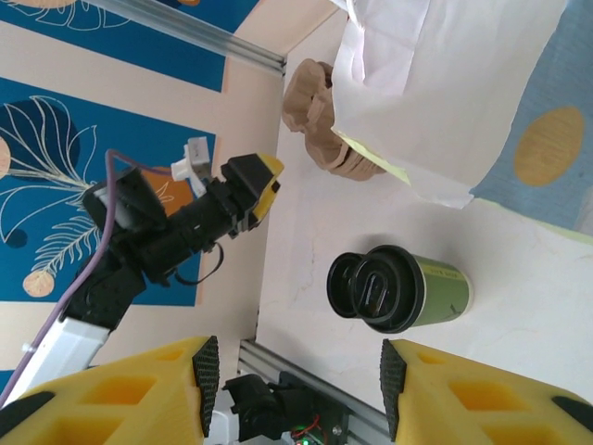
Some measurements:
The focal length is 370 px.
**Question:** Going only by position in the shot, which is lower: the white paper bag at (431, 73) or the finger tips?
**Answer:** In the shot, the finger tips appear lower than the white paper bag at (431, 73).

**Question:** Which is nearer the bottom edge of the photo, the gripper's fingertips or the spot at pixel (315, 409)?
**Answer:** The spot at pixel (315, 409) is closer to the bottom edge than the gripper's fingertips.

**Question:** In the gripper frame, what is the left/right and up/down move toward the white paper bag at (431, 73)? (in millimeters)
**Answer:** You'd move 81 mm right and 54 mm up.

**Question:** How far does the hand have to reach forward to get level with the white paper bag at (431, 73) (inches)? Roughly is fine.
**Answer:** 7 in forward.

